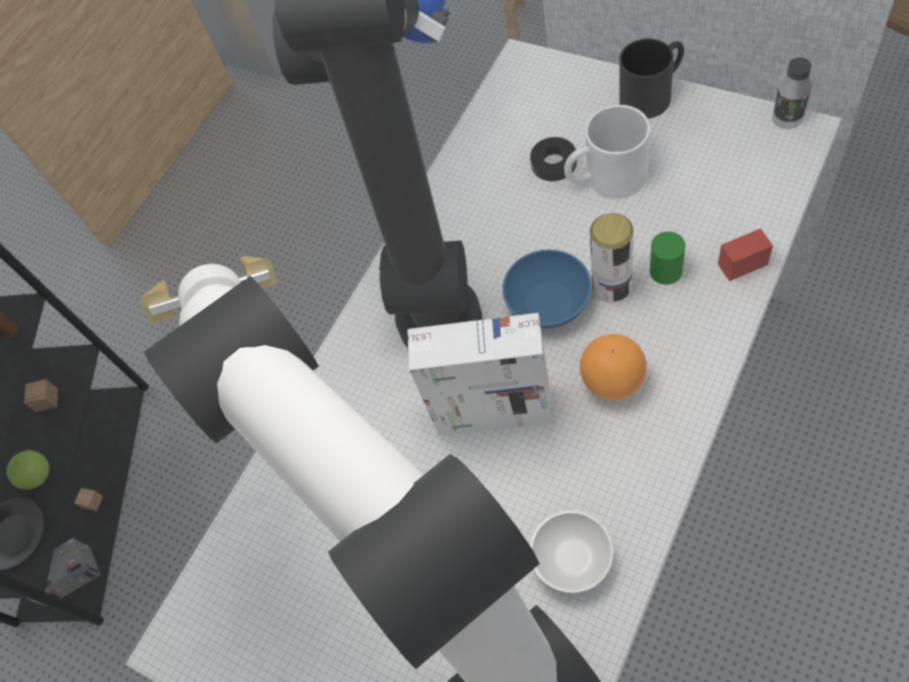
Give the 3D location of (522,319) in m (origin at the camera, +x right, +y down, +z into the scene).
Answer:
(0.075, -0.024, 0.993)

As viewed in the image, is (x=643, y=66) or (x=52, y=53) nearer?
(x=643, y=66)

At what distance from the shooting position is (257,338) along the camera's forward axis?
0.767m

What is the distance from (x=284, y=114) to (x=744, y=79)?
1.402 meters

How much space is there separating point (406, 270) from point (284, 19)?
0.364 metres

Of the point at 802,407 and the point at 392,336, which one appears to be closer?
the point at 392,336

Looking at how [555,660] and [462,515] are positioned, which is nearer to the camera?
[462,515]

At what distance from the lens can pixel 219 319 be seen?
77.3 centimetres

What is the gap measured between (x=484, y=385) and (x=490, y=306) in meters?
0.222

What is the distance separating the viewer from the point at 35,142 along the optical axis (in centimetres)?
205.8

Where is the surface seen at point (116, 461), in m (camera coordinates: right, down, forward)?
(-0.772, 0.275, 2.060)

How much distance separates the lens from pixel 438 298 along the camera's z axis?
1090 millimetres

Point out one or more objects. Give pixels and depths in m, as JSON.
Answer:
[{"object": "mug", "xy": [615, 138], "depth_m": 1.290}, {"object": "bottle", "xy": [793, 94], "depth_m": 1.230}]

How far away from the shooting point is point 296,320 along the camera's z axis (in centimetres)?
217.7

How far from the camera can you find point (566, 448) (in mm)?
1113

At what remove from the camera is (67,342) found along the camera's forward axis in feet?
7.395

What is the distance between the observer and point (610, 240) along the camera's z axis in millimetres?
1089

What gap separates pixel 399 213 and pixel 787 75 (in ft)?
1.997
